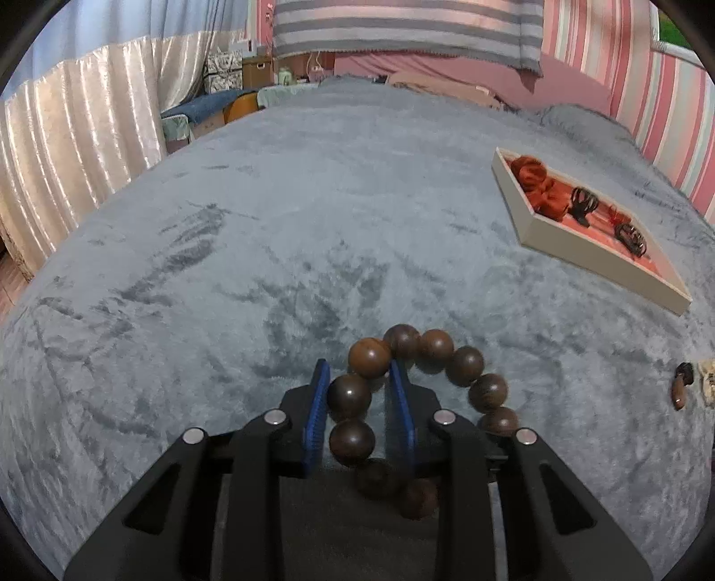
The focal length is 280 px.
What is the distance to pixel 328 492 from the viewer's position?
0.094m

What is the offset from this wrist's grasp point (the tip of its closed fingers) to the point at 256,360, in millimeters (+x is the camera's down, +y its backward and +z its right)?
(0, -4, -53)

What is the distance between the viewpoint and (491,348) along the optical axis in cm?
14.8

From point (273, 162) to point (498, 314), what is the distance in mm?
304

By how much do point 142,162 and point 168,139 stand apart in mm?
223

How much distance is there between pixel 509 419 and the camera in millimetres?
104

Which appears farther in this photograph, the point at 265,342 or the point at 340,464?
the point at 265,342

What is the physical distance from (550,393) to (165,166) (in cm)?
52.8

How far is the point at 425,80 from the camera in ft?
3.996

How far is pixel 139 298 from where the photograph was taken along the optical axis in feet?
0.503

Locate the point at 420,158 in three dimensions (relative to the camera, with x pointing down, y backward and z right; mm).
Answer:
(-191, -351, 88)

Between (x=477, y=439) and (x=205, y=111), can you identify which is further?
(x=205, y=111)

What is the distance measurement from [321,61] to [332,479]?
6.719 feet

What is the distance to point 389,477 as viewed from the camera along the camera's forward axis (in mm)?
90

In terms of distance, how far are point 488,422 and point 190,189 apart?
0.346 m

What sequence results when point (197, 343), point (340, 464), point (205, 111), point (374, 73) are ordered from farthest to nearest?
point (374, 73) → point (205, 111) → point (197, 343) → point (340, 464)

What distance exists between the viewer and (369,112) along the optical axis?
571mm

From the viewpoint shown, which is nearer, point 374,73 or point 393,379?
point 393,379

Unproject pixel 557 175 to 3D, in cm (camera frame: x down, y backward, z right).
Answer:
(-19.9, -34.5, 33.9)

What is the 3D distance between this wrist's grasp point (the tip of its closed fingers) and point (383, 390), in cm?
1.9

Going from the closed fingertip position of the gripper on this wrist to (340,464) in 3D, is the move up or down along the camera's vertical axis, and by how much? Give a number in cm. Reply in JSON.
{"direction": "down", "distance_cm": 3.9}

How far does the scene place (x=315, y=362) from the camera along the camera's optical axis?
0.450ft

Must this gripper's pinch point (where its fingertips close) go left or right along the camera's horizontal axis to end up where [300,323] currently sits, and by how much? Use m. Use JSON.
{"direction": "left", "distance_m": 0.032}

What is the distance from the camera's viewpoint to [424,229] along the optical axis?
0.224 meters

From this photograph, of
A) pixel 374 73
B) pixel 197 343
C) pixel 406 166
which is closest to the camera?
pixel 197 343

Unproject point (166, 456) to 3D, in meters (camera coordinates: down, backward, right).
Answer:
(0.043, -0.050, -0.051)
